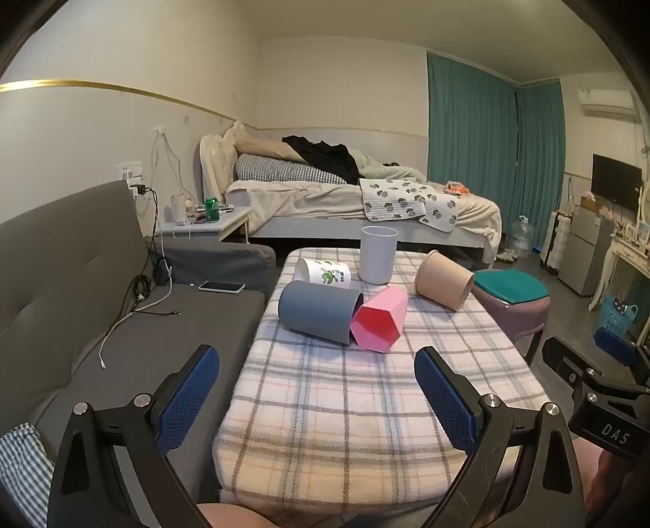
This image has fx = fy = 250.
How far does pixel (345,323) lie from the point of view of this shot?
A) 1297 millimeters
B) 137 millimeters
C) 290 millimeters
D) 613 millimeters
C) 290 millimeters
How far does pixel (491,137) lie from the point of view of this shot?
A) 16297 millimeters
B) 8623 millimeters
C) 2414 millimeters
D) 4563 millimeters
C) 2414 millimeters
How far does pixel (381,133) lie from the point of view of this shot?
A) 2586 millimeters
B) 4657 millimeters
A) 2586 millimeters
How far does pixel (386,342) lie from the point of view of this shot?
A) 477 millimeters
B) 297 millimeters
B) 297 millimeters
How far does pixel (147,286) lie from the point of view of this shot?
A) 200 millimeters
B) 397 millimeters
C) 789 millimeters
C) 789 millimeters
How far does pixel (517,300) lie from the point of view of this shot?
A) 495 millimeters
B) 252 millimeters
A) 495 millimeters
